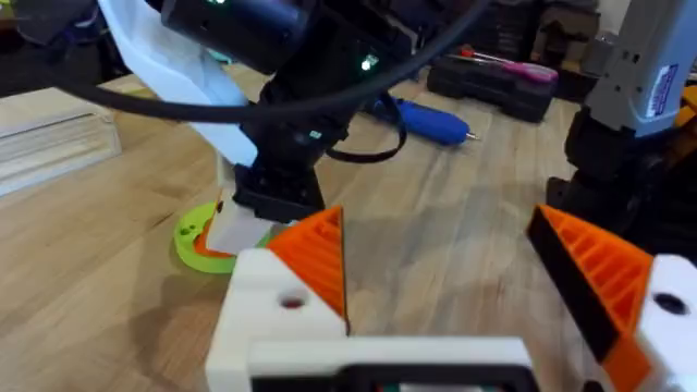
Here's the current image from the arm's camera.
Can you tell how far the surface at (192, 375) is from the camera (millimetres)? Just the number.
285
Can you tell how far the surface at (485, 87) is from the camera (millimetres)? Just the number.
757
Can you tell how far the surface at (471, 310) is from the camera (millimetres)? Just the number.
364
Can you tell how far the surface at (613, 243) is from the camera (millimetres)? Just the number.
161
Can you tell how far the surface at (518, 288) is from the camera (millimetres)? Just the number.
395
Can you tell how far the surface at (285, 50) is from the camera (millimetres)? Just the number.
236
